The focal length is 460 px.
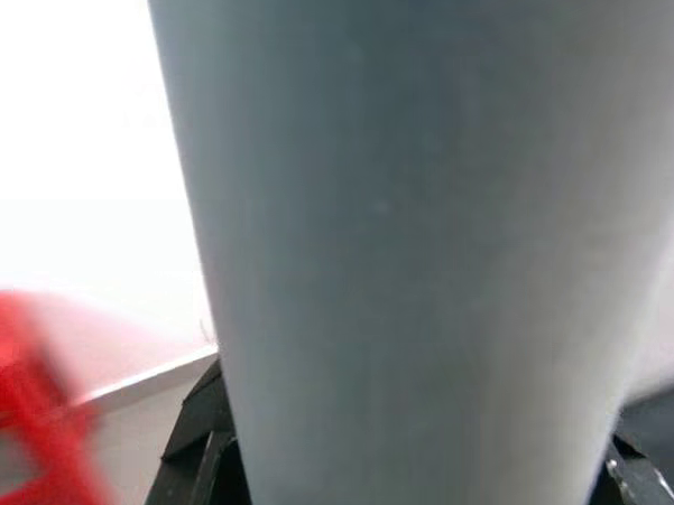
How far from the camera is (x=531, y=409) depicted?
2.08 inches

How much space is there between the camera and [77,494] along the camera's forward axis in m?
0.918

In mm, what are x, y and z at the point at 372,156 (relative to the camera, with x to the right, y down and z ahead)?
(3, -9, 42)

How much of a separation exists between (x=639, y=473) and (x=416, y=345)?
42mm

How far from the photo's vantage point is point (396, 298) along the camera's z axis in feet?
0.155

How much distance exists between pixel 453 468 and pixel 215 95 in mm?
52

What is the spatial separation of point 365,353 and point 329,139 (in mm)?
24

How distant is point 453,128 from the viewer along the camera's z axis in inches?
1.59

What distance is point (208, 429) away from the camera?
67mm

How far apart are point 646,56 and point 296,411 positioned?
5.2cm

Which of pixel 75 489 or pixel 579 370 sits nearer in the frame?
pixel 579 370

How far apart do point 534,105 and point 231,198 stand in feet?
0.103

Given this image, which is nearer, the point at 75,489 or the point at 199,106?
the point at 199,106

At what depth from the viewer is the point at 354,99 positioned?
4.1 cm

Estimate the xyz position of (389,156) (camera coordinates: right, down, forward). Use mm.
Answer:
(5, -9, 42)

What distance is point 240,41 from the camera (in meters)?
0.042

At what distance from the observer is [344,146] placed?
4.2 centimetres

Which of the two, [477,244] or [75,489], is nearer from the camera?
[477,244]

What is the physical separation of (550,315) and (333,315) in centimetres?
2.3

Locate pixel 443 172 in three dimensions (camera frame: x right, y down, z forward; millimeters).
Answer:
(10, -7, 42)

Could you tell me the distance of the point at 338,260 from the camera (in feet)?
0.155
